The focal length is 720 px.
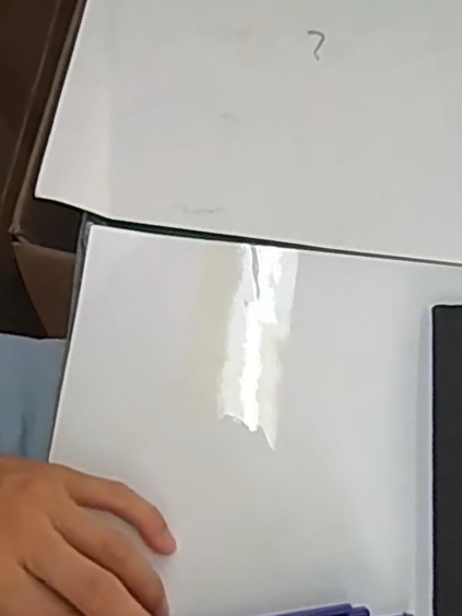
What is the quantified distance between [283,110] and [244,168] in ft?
0.158

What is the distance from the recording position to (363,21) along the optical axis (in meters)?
0.461

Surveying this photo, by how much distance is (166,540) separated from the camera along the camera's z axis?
0.378 meters

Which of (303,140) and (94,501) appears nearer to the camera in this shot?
(94,501)

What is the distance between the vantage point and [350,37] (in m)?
0.460

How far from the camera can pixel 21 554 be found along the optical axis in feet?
1.082

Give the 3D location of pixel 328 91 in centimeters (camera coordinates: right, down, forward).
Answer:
(6.3, -13.9, 45.1)

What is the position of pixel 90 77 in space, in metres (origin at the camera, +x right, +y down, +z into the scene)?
(-0.088, -0.145, 0.445)

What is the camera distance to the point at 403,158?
1.430 ft

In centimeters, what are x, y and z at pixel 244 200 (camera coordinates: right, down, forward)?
(0.8, -6.5, 42.9)

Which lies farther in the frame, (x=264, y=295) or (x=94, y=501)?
(x=264, y=295)

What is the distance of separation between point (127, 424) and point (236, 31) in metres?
0.256

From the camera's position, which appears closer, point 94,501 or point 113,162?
point 94,501

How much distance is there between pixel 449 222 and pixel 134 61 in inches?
8.69

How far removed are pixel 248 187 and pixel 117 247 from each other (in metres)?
0.086

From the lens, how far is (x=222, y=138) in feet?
1.441

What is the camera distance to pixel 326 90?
0.451 metres

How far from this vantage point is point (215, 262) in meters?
0.427

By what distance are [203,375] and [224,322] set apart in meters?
0.033

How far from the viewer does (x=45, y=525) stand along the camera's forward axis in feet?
1.117

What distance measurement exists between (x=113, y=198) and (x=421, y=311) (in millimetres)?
191
